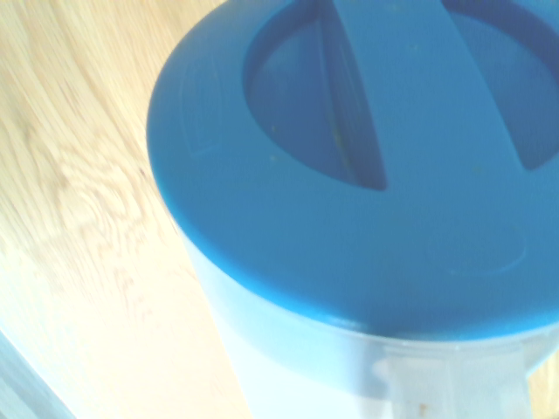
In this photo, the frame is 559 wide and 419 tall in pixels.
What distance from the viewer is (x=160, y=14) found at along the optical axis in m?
0.342

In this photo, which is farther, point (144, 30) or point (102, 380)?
point (102, 380)

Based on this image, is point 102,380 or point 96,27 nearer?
point 96,27

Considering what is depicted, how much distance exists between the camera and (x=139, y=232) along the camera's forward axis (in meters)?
0.403

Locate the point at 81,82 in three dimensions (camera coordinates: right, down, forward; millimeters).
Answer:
(-130, -80, 349)

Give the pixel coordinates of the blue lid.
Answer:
(368,157)

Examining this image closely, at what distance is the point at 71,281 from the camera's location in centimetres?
41.0

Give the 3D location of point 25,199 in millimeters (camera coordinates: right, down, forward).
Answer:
(-178, -4, 374)

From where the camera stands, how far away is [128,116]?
14.34 inches

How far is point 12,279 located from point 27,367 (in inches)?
3.39

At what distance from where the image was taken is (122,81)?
1.162ft

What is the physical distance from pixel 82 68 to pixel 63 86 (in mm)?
18

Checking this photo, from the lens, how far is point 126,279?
419 millimetres

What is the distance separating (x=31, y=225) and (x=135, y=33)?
0.157m

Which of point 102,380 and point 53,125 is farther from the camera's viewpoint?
point 102,380

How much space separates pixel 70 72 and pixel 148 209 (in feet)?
0.358

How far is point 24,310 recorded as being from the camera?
0.412 meters

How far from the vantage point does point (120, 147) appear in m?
0.372
